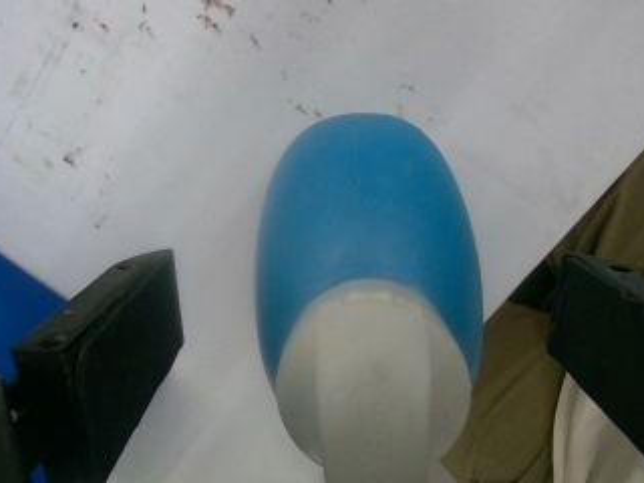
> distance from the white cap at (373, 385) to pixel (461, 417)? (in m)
~0.013 m
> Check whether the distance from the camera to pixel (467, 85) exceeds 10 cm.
yes
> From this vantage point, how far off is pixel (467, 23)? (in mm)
About 229 mm.
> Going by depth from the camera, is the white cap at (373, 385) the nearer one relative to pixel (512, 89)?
yes
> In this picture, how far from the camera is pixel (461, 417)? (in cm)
It's roughly 6.1 cm from the lens.
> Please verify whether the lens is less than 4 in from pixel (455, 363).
yes
